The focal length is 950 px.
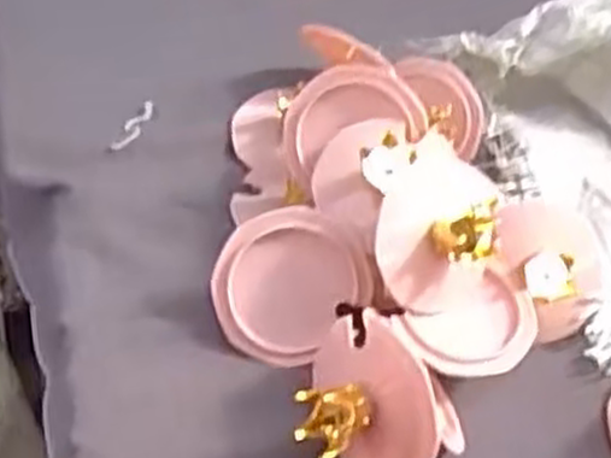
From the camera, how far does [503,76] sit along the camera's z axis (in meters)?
0.61

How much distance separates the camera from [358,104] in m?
0.50

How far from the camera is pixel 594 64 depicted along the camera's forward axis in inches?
23.78

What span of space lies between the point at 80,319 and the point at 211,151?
0.14 metres

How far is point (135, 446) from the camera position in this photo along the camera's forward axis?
1.440 ft

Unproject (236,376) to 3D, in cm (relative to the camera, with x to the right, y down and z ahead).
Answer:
(-3.2, 7.0, 46.8)

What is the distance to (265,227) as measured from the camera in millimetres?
468

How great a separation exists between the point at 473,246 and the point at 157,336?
0.16m

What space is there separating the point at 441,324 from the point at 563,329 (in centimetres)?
7.8

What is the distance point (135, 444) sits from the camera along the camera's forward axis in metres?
0.44

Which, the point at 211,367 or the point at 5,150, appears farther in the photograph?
the point at 5,150

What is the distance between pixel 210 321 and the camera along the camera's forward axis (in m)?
0.49

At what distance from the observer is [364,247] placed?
18.64 inches

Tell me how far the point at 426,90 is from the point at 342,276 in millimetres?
148

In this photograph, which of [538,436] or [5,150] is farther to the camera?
[5,150]

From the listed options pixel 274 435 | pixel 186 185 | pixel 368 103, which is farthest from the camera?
pixel 186 185

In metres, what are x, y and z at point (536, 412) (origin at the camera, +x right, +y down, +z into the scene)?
(0.115, 0.091, 0.469)

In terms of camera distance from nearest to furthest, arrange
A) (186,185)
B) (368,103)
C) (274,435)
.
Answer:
(274,435) < (368,103) < (186,185)

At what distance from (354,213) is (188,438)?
5.10 inches

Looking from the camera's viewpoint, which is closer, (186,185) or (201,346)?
(201,346)

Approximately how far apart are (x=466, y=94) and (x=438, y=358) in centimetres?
18.5

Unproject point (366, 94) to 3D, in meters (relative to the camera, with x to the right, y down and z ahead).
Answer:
(0.032, -0.071, 0.495)

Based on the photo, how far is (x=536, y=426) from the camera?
1.521ft
